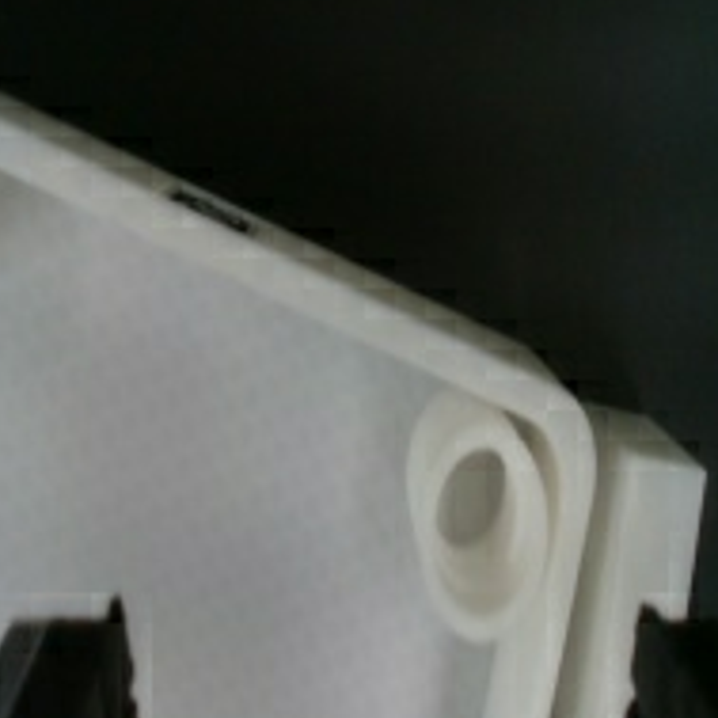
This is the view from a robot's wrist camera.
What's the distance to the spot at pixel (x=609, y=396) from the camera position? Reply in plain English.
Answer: That's 18.7cm.
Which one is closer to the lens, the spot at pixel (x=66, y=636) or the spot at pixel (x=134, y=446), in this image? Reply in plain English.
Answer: The spot at pixel (x=66, y=636) is in front.
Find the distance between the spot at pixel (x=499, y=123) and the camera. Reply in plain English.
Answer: 17.5cm, roughly.
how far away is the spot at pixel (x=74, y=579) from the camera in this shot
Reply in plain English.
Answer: Estimated at 18.1cm.
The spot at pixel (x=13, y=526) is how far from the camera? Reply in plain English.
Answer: Estimated at 17.9cm.
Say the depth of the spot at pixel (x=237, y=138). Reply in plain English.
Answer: Around 17.1cm.
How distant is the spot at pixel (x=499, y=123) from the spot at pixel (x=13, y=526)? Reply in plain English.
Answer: About 16.0cm apart.
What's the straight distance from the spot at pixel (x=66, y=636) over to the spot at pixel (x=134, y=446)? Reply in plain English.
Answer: About 10.4cm apart.
